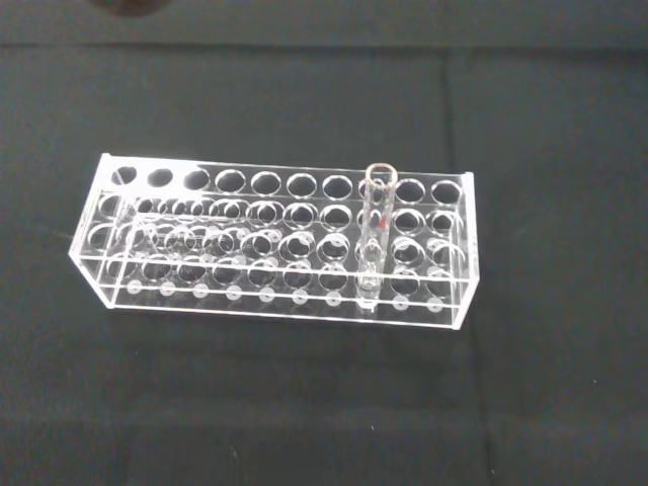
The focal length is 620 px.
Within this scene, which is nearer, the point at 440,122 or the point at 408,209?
the point at 408,209

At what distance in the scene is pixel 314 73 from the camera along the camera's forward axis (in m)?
0.568

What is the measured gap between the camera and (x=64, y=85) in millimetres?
560

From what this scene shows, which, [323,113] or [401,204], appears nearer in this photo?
[401,204]

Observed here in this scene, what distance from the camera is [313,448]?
388 millimetres

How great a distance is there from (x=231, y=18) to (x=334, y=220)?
0.294 m

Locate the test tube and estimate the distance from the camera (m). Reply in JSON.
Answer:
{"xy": [374, 237], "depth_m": 0.375}

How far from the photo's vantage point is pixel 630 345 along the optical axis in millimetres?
425

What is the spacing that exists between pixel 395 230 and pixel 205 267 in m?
0.136

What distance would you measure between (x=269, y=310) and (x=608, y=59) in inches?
15.59

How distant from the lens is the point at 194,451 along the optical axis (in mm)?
388

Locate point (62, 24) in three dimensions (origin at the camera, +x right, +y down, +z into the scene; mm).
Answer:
(-255, -212, 603)

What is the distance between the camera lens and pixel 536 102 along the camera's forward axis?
547 mm

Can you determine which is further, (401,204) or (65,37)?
(65,37)

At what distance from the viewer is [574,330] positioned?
431 mm

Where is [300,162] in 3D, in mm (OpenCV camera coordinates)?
(-22, -68, 512)

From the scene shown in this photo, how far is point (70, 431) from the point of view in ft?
1.296

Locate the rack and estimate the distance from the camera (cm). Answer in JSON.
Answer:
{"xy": [273, 243], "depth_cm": 41.5}

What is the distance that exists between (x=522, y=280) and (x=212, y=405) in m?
0.236
